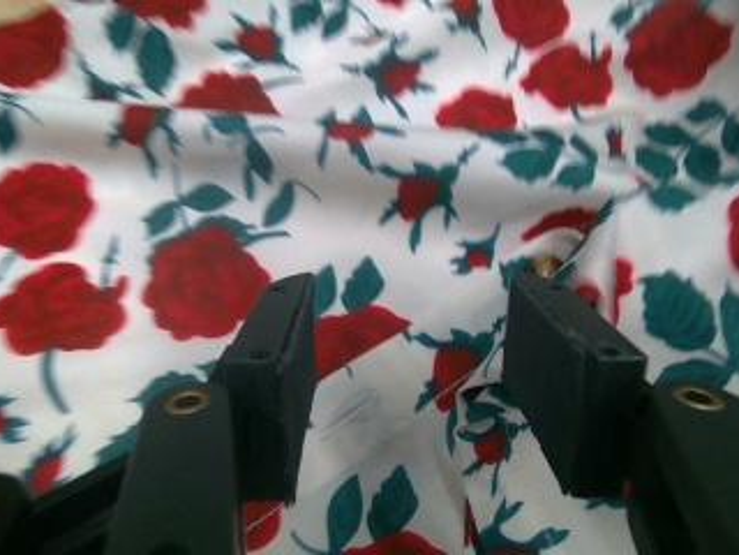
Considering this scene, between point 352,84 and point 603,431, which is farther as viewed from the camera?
point 352,84

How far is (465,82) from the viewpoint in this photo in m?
0.174

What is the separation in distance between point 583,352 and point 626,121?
0.432 feet

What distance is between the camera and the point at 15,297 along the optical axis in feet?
0.418

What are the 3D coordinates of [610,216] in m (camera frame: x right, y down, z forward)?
(0.067, -0.017, 0.140)

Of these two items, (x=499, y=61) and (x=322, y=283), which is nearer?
(x=322, y=283)

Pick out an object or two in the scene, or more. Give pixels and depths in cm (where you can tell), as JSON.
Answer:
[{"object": "small button", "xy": [546, 267]}, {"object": "cloth", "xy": [225, 174], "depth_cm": 14.8}]

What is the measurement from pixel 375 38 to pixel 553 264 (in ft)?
0.337

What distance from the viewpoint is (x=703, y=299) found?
0.137 meters

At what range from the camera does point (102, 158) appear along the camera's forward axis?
5.82 inches

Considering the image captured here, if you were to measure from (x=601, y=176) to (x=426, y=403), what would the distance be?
7.7 centimetres

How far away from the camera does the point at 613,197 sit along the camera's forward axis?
0.137 meters

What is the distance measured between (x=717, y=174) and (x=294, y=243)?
0.136 m

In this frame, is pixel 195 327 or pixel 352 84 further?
pixel 352 84

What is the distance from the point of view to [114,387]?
0.399 ft

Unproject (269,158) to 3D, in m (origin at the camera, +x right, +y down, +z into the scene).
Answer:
(-0.029, -0.035, 0.146)

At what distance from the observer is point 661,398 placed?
0.217ft

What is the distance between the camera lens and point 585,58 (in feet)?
0.594
